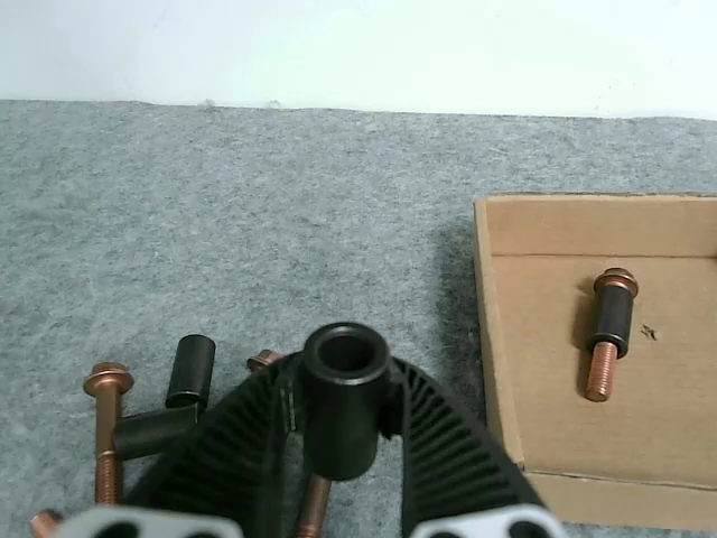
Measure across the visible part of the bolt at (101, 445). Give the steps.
Real span ≈ 6.1 cm
Edge pixels: (96, 501), (110, 362)
Span in pixels = √((110 - 96)² + (501 - 362)²) = 140 px
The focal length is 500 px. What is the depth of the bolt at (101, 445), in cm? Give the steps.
Depth = focal length × real span / span in pixels = 500 × 6.1 / 140 = 21.8 cm
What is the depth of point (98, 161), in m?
0.403
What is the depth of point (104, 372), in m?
0.231
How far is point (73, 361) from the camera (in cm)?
25.5
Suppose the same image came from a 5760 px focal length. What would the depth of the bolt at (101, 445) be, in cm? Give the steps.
Depth = focal length × real span / span in pixels = 5760 × 6.1 / 140 = 251.0 cm
